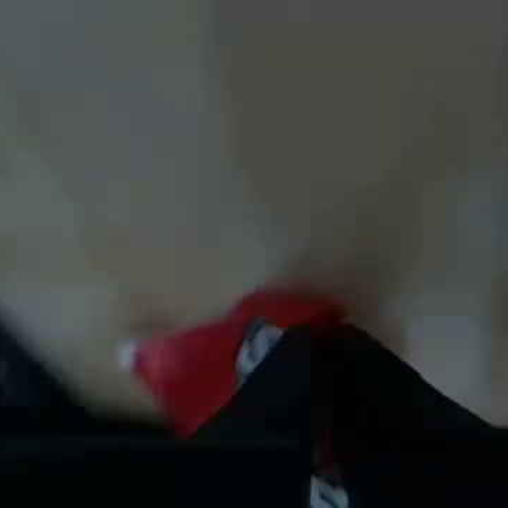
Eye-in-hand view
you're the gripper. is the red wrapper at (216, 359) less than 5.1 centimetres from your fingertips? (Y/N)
Y
